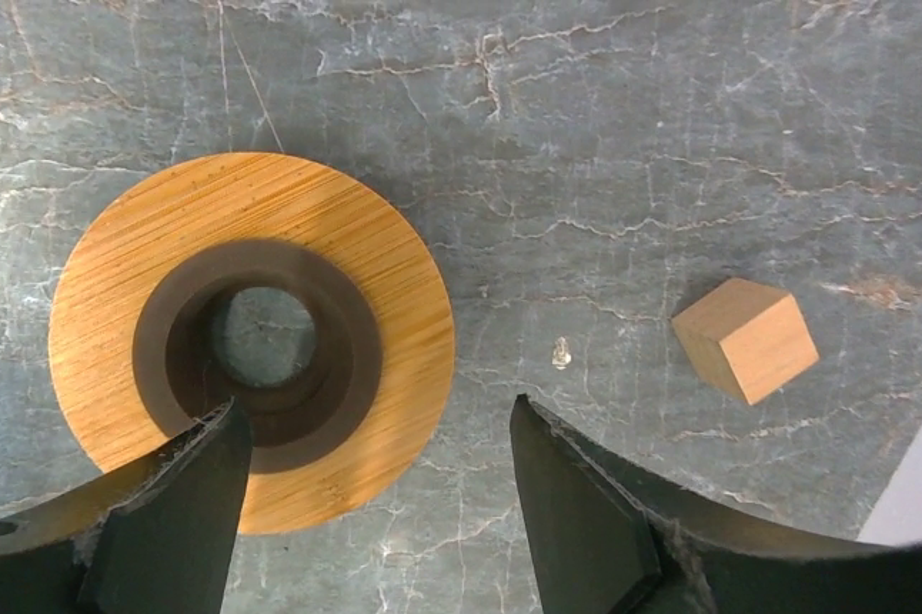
Can you estimate how wide the small wooden cube @ (740,331) actually is? A rough figure will do. -> 0.03m
what depth is the small wooden cube @ (740,331) at
A rough figure will do. -> Approximately 0.17m.
